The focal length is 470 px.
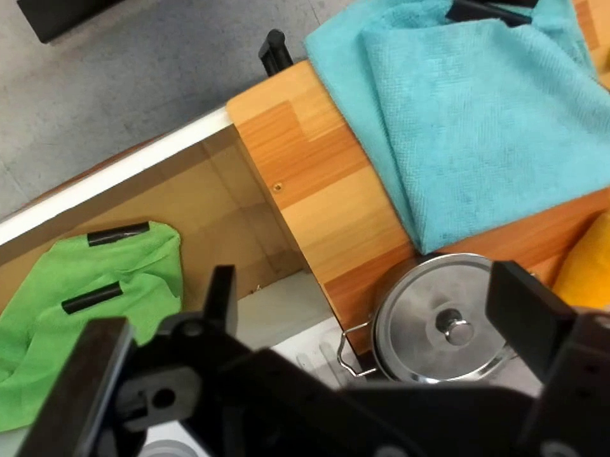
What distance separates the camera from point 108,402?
86 mm

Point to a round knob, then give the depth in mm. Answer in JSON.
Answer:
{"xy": [459, 332], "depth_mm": 320}

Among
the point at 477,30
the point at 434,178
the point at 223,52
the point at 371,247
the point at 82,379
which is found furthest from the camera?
the point at 223,52

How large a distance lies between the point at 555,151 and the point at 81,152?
78.8cm

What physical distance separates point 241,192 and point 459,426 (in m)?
0.324

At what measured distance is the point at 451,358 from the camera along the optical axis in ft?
1.083

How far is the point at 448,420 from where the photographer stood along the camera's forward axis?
0.303ft

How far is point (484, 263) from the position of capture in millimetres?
309

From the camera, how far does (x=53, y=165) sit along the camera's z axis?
2.741 ft

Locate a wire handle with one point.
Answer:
[346,355]

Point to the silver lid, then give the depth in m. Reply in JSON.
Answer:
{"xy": [420, 324], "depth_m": 0.319}

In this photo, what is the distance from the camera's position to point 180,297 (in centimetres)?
40.0

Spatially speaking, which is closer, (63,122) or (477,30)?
(477,30)

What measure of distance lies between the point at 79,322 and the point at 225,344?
319 millimetres

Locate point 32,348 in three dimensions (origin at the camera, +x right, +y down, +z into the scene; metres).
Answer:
(-0.227, 0.100, 0.379)

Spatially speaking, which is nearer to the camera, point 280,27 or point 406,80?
point 406,80

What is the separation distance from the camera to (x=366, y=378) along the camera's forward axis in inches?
13.82

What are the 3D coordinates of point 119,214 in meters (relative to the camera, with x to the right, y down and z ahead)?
(-0.149, -0.012, 0.368)

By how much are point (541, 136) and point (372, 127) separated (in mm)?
99

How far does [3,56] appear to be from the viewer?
2.541 ft
